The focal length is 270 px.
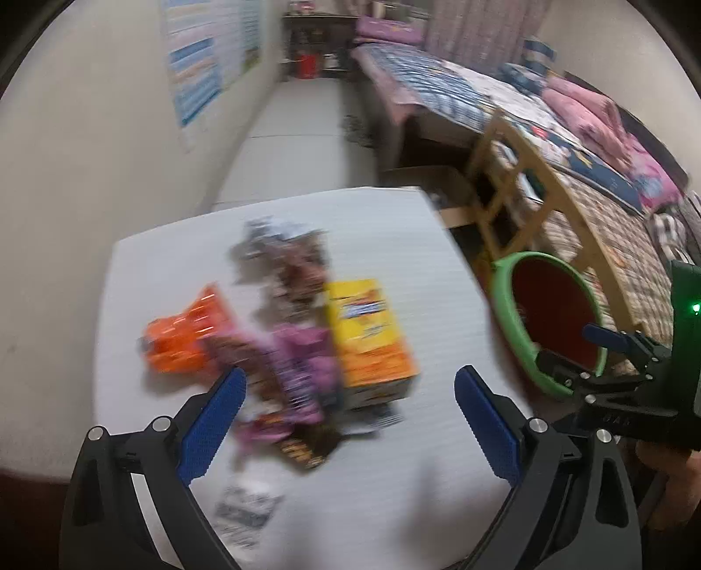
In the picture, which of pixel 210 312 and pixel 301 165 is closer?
pixel 210 312

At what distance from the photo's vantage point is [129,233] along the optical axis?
49.1 centimetres

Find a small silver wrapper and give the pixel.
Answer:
(246, 513)

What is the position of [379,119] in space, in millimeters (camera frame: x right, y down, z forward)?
(136, -834, 1076)

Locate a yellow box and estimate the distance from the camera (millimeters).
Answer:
[368,333], 242 millimeters

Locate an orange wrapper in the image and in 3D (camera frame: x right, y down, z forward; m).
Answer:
(189, 338), at (-0.163, 0.042, 0.235)

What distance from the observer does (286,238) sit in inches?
11.58

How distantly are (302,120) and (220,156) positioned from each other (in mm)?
713

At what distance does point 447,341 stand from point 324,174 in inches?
41.98

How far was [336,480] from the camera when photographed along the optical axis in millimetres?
224

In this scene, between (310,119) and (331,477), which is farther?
(310,119)

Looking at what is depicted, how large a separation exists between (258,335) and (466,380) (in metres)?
0.24

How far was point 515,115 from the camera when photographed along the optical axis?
2.674 ft

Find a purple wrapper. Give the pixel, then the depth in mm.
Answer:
[302,368], 216 mm

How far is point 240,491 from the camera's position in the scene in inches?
6.70

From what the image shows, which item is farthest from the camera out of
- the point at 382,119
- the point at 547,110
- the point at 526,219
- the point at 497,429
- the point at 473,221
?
the point at 547,110

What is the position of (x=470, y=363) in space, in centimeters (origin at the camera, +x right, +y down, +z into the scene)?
(14.6, 8.1, 30.0)

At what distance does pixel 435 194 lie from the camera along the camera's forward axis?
92.1cm

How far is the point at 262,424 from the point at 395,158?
901mm

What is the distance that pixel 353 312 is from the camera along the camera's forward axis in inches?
10.28

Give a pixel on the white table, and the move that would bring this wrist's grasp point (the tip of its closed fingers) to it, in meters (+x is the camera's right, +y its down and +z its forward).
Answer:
(394, 246), offset (0.062, -0.106, 0.244)

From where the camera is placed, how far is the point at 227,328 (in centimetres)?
26.9
